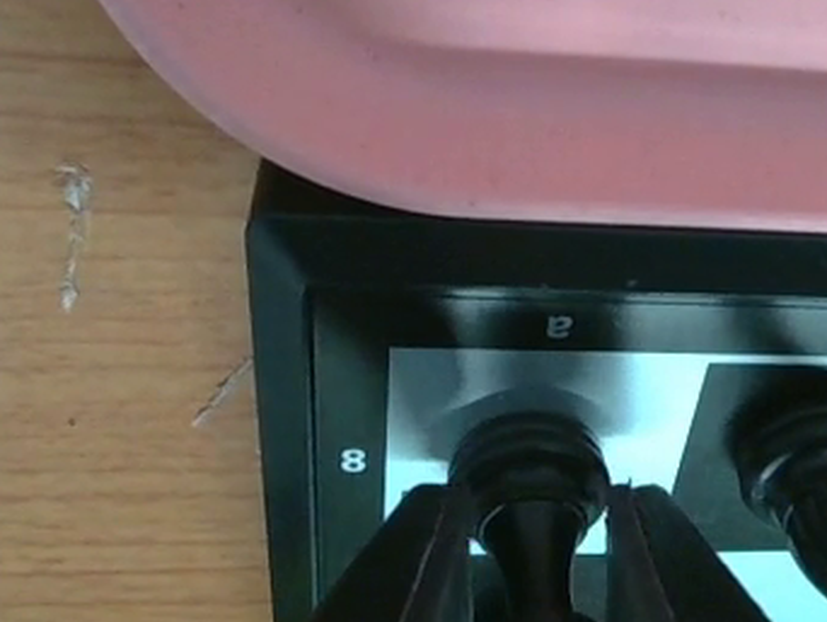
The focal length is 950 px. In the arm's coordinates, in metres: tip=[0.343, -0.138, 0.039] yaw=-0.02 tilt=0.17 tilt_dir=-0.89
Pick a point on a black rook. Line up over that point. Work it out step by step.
Black rook: pixel (538, 463)
Going straight down, the gripper lands at: (542, 542)
Error right in the image ≈ 0.001 m
Error up in the image ≈ 0.004 m
Image right, in the arm's axes = (cos(yaw), sin(yaw)) = (cos(-0.02), sin(-0.02)) = (1.000, -0.020)
Image up, in the arm's axes = (-sin(yaw), cos(yaw)) = (0.020, 1.000)
Move = error right × image right + error up × image up = 0.001 × (1.000, -0.020) + 0.004 × (0.020, 1.000) = (0.001, 0.004) m
Target = tip + move = (0.343, -0.138) + (0.001, 0.004) = (0.344, -0.134) m
Distance to move = √(0.001² + 0.004²) = 0.004 m
Lined up before the move (within 0.02 m)? 0.004 < 0.02, so yes
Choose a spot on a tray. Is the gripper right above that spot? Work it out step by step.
Tray: pixel (499, 124)
Going straight down, the gripper lands at: (542, 542)
Error right in the image ≈ -0.002 m
Error up in the image ≈ 0.039 m
Image right, in the arm's axes = (cos(yaw), sin(yaw)) = (cos(-0.02), sin(-0.02)) = (1.000, -0.020)
Image up, in the arm's axes = (-sin(yaw), cos(yaw)) = (0.020, 1.000)
Move = error right × image right + error up × image up = -0.002 × (1.000, -0.020) + 0.039 × (0.020, 1.000) = (-0.001, 0.039) m
Target = tip + move = (0.343, -0.138) + (-0.001, 0.039) = (0.342, -0.099) m
Distance to move = √((-0.001)² + 0.039²) = 0.039 m
Lined up (within 0.02 m)? 0.039 ≥ 0.02, so no
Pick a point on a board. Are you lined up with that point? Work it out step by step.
Board: pixel (291, 417)
Going straight down, the gripper lands at: (542, 542)
Error right in the image ≈ -0.024 m
Error up in the image ≈ 0.010 m
Image right, in the arm's axes = (cos(yaw), sin(yaw)) = (cos(-0.02), sin(-0.02)) = (1.000, -0.020)
Image up, in the arm's axes = (-sin(yaw), cos(yaw)) = (0.020, 1.000)
Move = error right × image right + error up × image up = -0.024 × (1.000, -0.020) + 0.010 × (0.020, 1.000) = (-0.024, 0.010) m
Target = tip + move = (0.343, -0.138) + (-0.024, 0.010) = (0.319, -0.128) m
Distance to move = √((-0.024)² + 0.010²) = 0.026 m
Lined up (within 0.02 m)? 0.026 ≥ 0.02, so no
